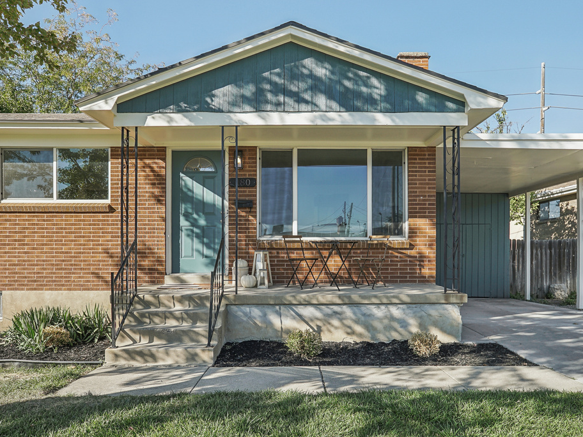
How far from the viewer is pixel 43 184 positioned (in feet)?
24.5

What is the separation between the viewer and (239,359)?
567cm

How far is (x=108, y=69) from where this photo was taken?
21.8 metres

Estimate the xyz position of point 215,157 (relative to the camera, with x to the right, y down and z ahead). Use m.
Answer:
(-1.33, -1.07, 7.66)

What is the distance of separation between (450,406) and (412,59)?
6.17m

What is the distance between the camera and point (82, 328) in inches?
254

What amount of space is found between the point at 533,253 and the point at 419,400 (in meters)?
10.1

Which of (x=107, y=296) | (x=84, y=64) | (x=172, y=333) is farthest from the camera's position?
(x=84, y=64)

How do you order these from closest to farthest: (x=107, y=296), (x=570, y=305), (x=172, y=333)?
1. (x=172, y=333)
2. (x=107, y=296)
3. (x=570, y=305)

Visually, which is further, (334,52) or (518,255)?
(518,255)

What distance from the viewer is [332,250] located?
23.4 feet

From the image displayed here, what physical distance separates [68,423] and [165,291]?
3.11 metres

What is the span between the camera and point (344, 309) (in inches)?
251

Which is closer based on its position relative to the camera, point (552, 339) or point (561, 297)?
point (552, 339)

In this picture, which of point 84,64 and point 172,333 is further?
point 84,64

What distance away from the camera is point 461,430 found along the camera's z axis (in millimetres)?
3453

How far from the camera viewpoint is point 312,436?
11.0ft

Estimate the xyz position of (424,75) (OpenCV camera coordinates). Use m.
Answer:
(1.84, -1.99, 6.06)

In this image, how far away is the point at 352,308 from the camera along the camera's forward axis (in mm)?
6390

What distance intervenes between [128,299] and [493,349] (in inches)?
203

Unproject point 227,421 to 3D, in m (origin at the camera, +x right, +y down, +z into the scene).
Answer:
(-0.52, 1.65, 3.54)

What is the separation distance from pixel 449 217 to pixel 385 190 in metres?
5.31

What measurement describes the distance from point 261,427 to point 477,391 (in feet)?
7.28
